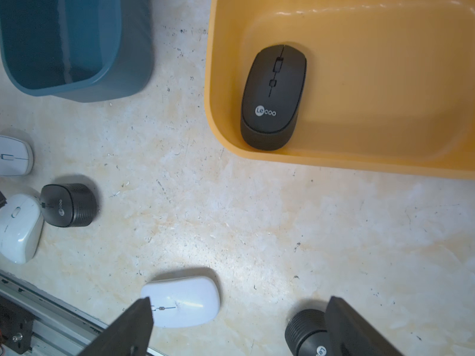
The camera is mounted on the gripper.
From the camera's view, the white mouse at (186,303) is located, with respect to the hand, on the left.
To line up with the gripper, the matte black mouse at (277,74) should be shifted sideways, as seen in the image, to the left.
Toward the white mouse at (186,303), the matte black mouse at (277,74) must move in the image in this vertical direction: down.
